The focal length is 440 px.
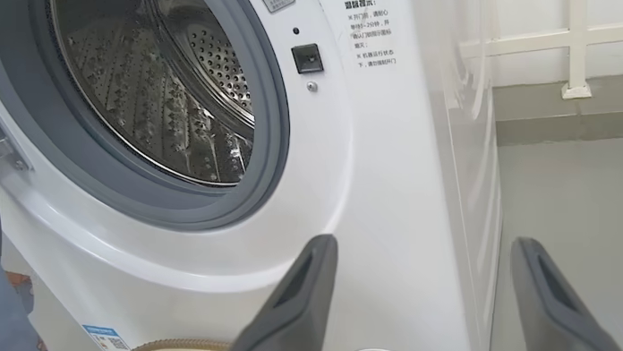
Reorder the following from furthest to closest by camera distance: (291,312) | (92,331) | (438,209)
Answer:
1. (92,331)
2. (438,209)
3. (291,312)

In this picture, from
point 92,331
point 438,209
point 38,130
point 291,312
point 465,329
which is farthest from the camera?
point 92,331

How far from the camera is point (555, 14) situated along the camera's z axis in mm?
939

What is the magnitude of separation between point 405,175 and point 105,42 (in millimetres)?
515

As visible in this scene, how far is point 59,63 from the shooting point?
0.57 m

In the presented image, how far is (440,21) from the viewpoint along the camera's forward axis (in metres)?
0.34

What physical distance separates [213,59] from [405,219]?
0.55 m

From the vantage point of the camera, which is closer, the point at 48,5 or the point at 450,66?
the point at 450,66

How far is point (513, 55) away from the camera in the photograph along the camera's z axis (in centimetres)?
105.2

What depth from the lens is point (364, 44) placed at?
1.021ft

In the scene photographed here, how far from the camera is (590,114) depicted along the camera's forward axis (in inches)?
35.48

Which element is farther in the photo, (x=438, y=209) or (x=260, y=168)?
(x=260, y=168)

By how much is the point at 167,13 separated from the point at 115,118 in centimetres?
27.3

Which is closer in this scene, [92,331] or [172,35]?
[92,331]

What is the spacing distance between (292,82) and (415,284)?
0.726ft

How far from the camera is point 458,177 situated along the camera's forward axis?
0.39 m

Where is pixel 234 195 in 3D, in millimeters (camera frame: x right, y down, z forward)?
(-74, 21, 473)

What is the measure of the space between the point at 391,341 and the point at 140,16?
652 mm

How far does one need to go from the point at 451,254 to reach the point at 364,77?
18.0cm

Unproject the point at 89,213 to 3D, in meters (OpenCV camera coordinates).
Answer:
(-0.259, 0.046, 0.590)

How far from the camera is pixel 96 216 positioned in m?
0.59

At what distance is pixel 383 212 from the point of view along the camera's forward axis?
1.269ft

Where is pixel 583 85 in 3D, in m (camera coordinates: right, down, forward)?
(0.668, -0.225, 0.970)
